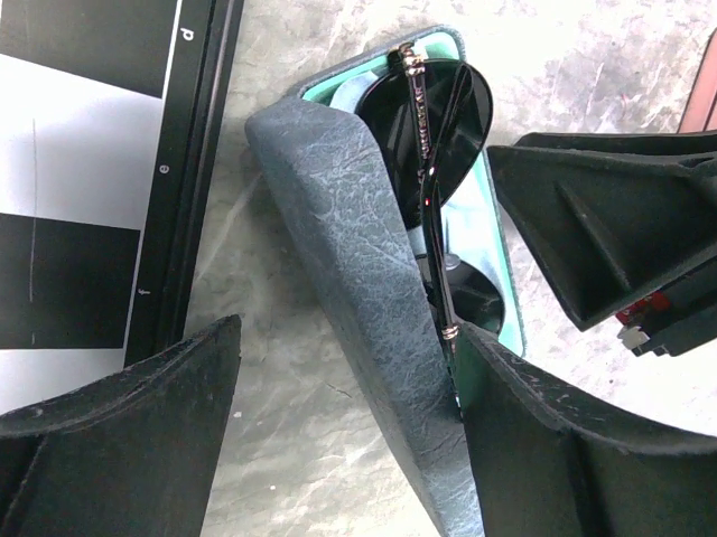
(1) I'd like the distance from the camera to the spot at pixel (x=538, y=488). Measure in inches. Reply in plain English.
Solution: Somewhere near 3 inches.
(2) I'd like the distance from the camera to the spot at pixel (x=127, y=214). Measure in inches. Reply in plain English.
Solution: Somewhere near 5 inches.
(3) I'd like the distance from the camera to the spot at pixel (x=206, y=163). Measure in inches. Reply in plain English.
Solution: Somewhere near 5 inches.
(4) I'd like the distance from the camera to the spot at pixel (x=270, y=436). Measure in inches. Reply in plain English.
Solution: Somewhere near 8 inches.
